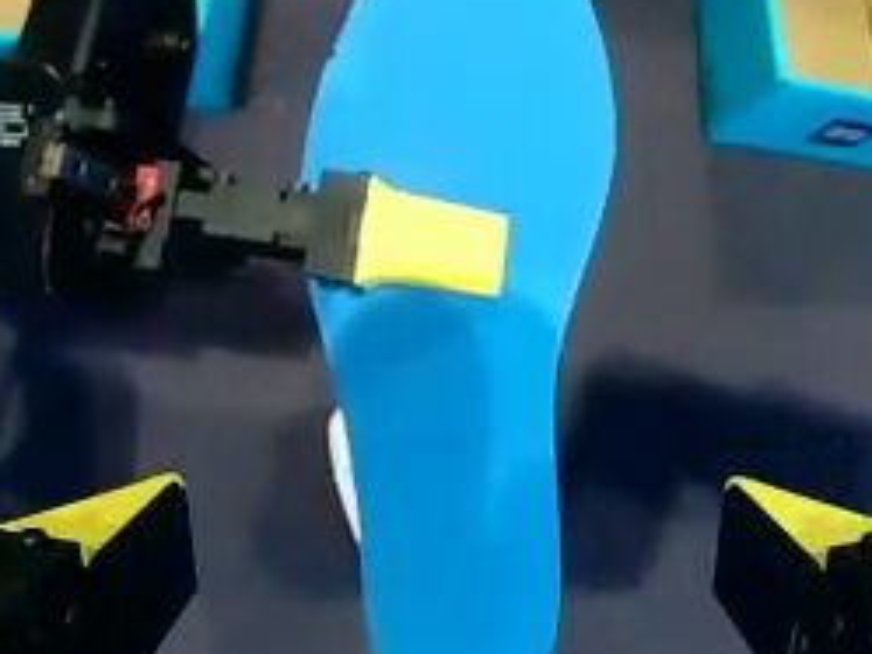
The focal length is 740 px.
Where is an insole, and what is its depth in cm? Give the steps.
Position in the image: (467, 78)
Opposite edges: (316, 294), (570, 325)
Apparent size = √((570 - 316)² + (325 - 294)²) = 256 px
Physical size ≈ 6.9 cm
Depth = focal length × physical size / apparent size = 740 × 6.9 / 256 = 19.9 cm
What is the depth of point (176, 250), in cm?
18.0
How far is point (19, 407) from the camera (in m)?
0.520
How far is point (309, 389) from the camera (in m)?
0.553
